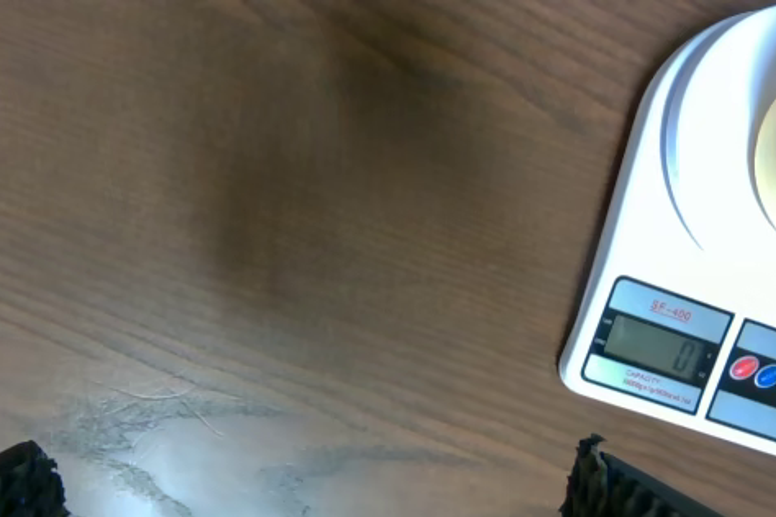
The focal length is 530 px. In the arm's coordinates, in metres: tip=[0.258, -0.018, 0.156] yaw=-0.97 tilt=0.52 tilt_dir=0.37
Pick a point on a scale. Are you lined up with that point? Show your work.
Scale: pixel (699, 349)
Going straight down, the gripper lands at: (269, 380)
Offset right in the picture ≈ 0.214 m
Offset up in the picture ≈ 0.016 m
Picture right, in the arm's axes = (cos(yaw), sin(yaw)) = (cos(-0.97), sin(-0.97)) = (0.565, -0.825)
Picture up, in the arm's axes = (-sin(yaw), cos(yaw)) = (0.825, 0.565)
Move = offset right × picture right + offset up × picture up = 0.214 × (0.565, -0.825) + 0.016 × (0.825, 0.565) = (0.134, -0.168) m
Goal = tip + move = (0.258, -0.018) + (0.134, -0.168) = (0.392, -0.186) m
Length of the move = √(0.134² + (-0.168)²) = 0.215 m
Lined up (within 0.02 m)? 0.215 ≥ 0.02, so no
